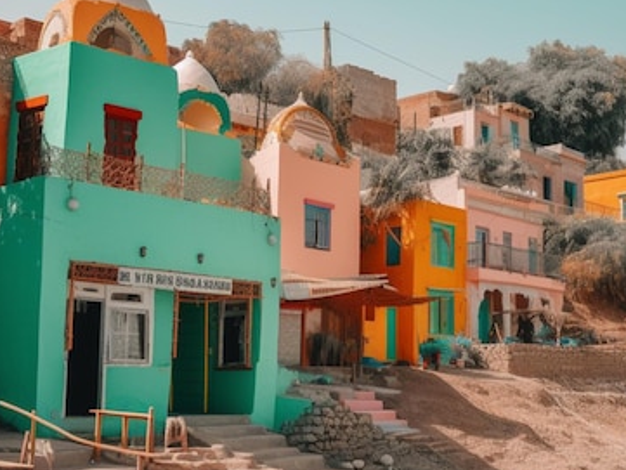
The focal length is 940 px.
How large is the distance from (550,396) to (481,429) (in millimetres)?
4610

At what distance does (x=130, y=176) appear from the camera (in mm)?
17638

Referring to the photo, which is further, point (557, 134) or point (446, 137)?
point (557, 134)

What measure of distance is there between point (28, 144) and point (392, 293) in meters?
9.09

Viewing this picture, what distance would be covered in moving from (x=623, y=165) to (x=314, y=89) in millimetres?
25744

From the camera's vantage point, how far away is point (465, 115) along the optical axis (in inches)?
1892

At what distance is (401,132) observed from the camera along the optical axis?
4918cm

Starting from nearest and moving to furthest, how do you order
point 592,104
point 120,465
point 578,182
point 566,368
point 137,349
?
1. point 120,465
2. point 137,349
3. point 566,368
4. point 578,182
5. point 592,104

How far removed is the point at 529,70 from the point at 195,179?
4610cm

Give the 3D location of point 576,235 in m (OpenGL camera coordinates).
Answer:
(11.17, 0.01, -39.61)

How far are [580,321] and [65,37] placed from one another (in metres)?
23.1

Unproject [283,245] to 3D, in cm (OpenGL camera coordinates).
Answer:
(-80, -29, -2589)

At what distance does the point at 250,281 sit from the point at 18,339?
15.8 feet

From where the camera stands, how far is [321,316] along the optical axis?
26346 millimetres

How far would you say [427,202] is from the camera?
30.0m

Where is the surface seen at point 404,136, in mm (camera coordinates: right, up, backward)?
(4627, 4959, -47507)

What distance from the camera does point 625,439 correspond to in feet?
83.7

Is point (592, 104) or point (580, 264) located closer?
point (580, 264)

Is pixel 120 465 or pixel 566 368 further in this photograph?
pixel 566 368

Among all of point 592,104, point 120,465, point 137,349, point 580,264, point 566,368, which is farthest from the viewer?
point 592,104

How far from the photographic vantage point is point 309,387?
2068 centimetres

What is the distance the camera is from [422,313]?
1156 inches

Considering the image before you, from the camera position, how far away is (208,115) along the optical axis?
25988mm
